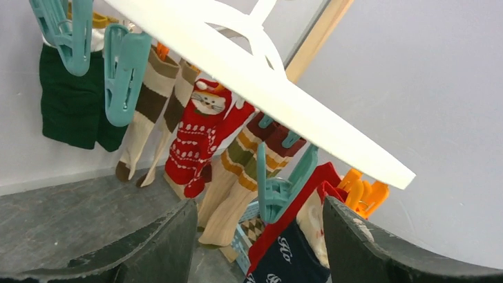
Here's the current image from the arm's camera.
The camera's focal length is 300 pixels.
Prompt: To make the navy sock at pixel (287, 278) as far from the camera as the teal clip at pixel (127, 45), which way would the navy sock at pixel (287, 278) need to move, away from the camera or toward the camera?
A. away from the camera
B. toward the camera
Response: B

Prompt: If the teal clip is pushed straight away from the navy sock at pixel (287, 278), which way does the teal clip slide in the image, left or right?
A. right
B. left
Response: B

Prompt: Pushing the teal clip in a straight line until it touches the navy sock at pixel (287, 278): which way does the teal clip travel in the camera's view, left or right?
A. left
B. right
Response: B

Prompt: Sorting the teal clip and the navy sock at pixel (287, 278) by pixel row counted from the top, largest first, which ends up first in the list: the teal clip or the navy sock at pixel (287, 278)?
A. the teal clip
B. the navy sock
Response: B

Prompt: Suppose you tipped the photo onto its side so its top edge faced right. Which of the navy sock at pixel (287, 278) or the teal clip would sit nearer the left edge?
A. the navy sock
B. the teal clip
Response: A

